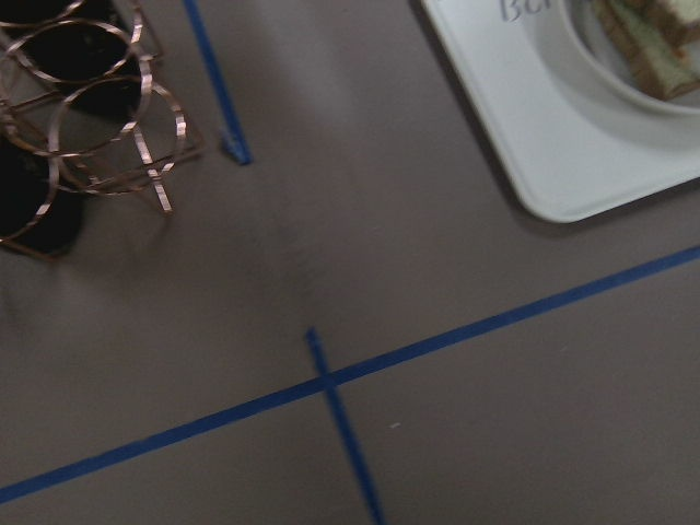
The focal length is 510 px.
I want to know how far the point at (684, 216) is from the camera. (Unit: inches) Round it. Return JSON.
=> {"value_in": 15}
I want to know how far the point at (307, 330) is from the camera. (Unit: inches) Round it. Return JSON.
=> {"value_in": 14}
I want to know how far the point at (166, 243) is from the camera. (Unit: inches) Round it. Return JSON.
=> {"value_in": 15}
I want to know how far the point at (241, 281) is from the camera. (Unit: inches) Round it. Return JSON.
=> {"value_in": 15}
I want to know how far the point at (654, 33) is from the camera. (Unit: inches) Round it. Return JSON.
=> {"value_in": 16}
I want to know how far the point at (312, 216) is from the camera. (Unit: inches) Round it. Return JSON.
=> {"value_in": 15}
